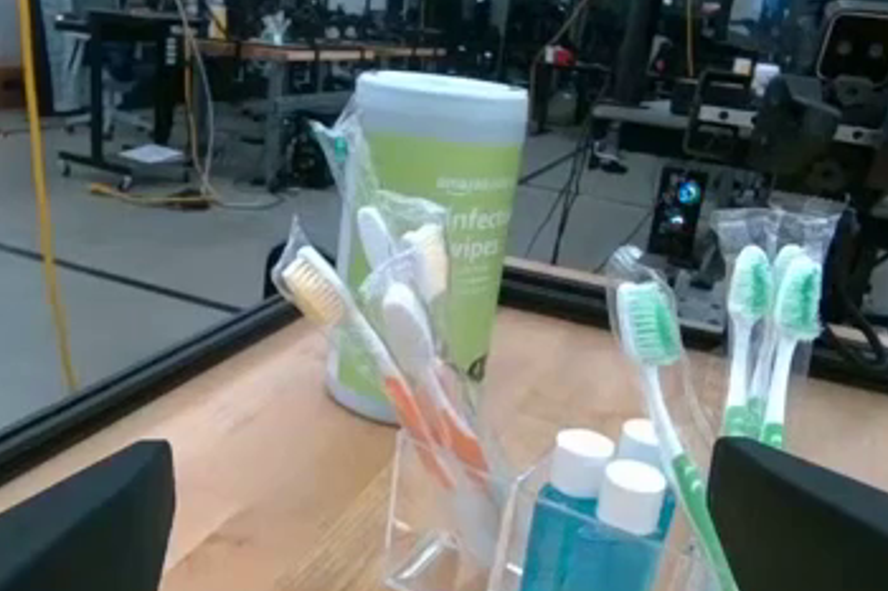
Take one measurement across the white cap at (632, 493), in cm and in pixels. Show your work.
Real size ~ 2.6 cm
Endpoints: (624, 529), (640, 462)
Size in the image = sqrt((640 - 624)**2 + (529 - 462)**2) = 69 px
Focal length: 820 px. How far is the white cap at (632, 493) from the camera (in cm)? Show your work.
Distance = focal length * real size / size in the image = 820 * 2.6 / 69 = 30.9 cm
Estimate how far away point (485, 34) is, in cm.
518.1
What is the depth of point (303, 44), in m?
4.895
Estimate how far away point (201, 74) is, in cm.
473.2
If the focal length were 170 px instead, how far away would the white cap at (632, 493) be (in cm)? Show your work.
Distance = focal length * real size / size in the image = 170 * 2.6 / 69 = 6.4 cm
